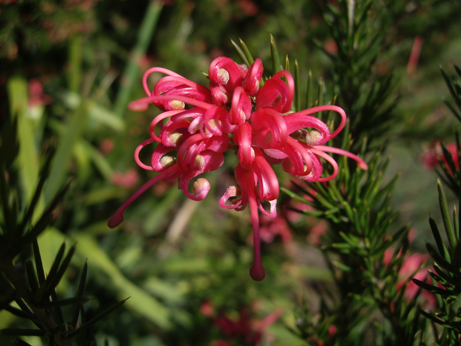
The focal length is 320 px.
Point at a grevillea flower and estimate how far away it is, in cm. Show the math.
Location: (233, 130)
Endpoints: (128, 106), (364, 162)
Size in the image = sqrt((364 - 128)**2 + (162 - 106)**2) = 243 px
Real size ~ 4.8 cm
Distance from the camera = focal length * real size / size in the image = 320 * 4.8 / 243 = 6.3 cm
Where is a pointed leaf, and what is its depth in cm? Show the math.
Location: (446, 216)
Endpoints: (438, 179), (453, 249)
Size in the image = sqrt((453 - 438)**2 + (249 - 179)**2) = 72 px
Real size ~ 1.3 cm
Distance from the camera = focal length * real size / size in the image = 320 * 1.3 / 72 = 5.8 cm
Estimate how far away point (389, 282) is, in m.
0.079
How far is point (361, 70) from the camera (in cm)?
8.8
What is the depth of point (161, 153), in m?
0.067
